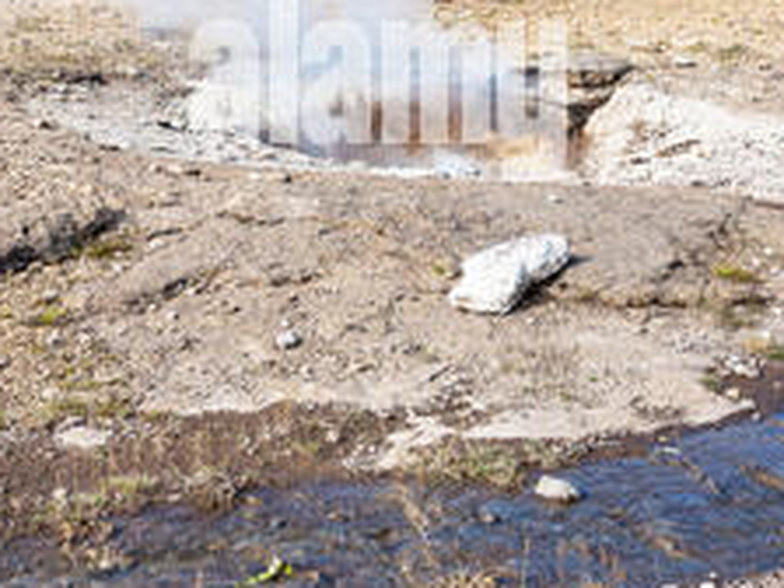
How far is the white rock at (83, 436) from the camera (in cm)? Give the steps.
Edges: (53, 435), (111, 440)
True size ≈ 17.9 cm
Size in the image = √((111 - 53)² + (440 - 435)²) = 58 px
Focal length ≈ 1210 px
Depth = focal length × true size / size in the image = 1210 × 17.9 / 58 = 373.4 cm
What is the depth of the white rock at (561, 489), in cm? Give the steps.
Edges: (534, 483), (582, 495)
True size ≈ 14.2 cm
Size in the image = √((582 - 534)² + (495 - 483)²) = 49 px
Depth = focal length × true size / size in the image = 1210 × 14.2 / 49 = 350.7 cm
